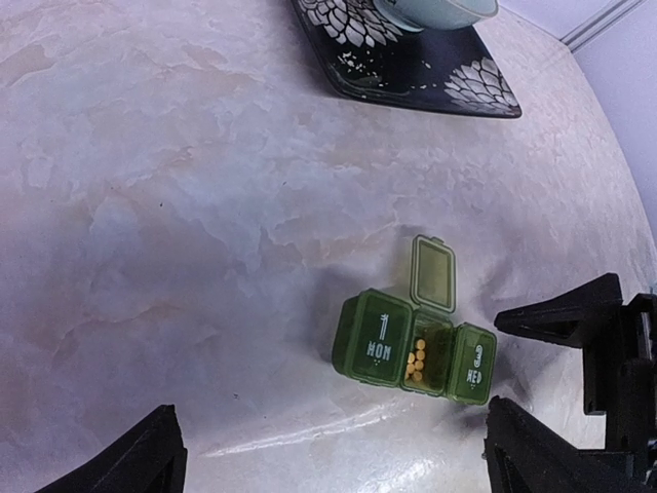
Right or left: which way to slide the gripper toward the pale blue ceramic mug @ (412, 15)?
Right.
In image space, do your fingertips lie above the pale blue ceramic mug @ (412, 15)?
No.
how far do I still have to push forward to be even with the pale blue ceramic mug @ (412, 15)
About 0.217 meters.
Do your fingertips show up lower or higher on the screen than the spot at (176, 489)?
Higher.
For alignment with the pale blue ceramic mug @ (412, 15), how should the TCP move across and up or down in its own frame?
Right 0.061 meters, up 0.141 meters.
